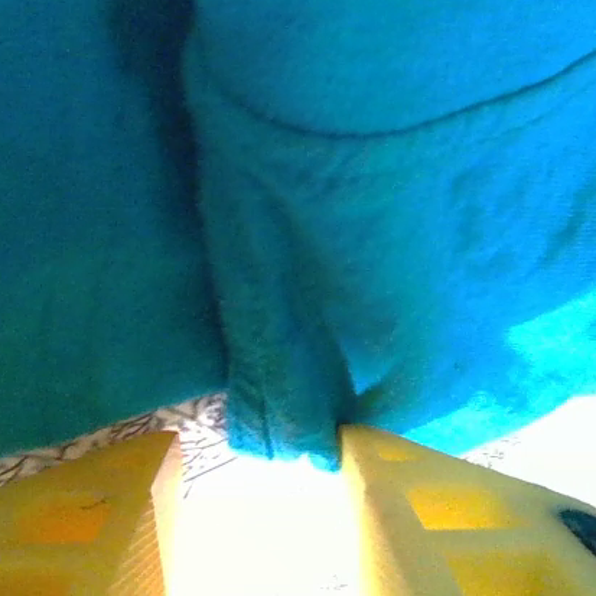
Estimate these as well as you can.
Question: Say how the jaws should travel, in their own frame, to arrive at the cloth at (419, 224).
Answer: 2.5 cm right; 3.7 cm up; 1.1 cm forward

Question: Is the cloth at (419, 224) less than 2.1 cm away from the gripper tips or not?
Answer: no

